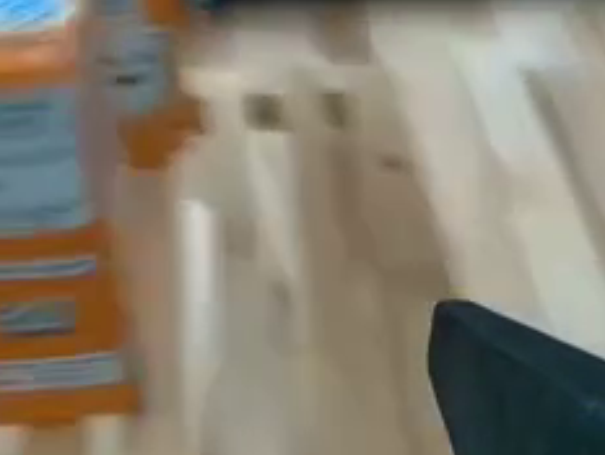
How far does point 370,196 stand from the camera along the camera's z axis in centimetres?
28.7

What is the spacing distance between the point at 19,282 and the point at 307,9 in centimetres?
49.8

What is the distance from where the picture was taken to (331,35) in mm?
619

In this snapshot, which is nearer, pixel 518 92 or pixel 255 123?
pixel 255 123

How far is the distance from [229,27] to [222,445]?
0.45 m

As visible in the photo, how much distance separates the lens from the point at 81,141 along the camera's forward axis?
15.6 centimetres

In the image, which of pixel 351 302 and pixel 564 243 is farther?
pixel 564 243

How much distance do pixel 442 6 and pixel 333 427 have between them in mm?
476

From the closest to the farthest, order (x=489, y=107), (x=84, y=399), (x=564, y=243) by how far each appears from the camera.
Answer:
(x=84, y=399) → (x=564, y=243) → (x=489, y=107)

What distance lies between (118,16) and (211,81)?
0.269 ft

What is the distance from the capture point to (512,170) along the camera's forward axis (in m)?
0.54

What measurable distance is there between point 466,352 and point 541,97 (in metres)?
0.50

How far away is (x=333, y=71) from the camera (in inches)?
12.99

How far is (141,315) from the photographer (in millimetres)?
249

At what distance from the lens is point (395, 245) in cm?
27.3

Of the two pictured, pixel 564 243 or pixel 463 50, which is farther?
pixel 463 50

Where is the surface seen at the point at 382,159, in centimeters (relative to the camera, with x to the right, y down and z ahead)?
(2.6, -2.3, 29.9)

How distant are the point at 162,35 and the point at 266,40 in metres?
0.36

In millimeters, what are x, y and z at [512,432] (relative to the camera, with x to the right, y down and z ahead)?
(21, 21, 95)

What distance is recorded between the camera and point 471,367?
10.2 centimetres

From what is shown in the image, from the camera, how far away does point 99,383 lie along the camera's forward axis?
21.5 centimetres

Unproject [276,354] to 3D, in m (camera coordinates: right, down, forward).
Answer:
(-0.008, 0.036, 0.244)

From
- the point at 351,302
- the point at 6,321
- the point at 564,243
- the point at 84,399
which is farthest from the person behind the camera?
the point at 564,243
